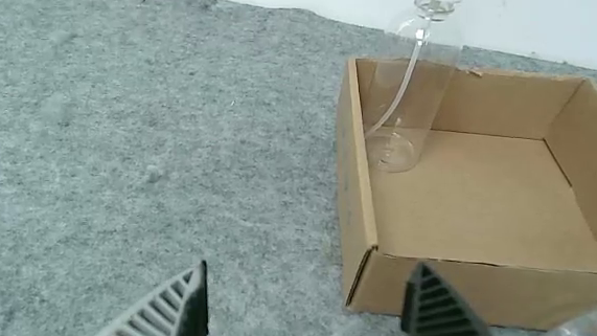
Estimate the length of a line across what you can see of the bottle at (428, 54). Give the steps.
Actual size ≈ 4.0 cm
Opposite edges: (386, 40), (456, 64)
Size in the image = sqrt((456 - 386)^2 + (64 - 40)^2) = 74 px
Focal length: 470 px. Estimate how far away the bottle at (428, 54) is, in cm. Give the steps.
Depth = focal length * actual size / size in the image = 470 * 4.0 / 74 = 25.4 cm
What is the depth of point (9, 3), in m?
0.414
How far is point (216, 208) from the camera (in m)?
0.262
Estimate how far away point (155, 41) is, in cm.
39.4
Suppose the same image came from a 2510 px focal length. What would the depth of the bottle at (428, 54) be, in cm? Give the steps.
Depth = focal length * actual size / size in the image = 2510 * 4.0 / 74 = 135.7 cm
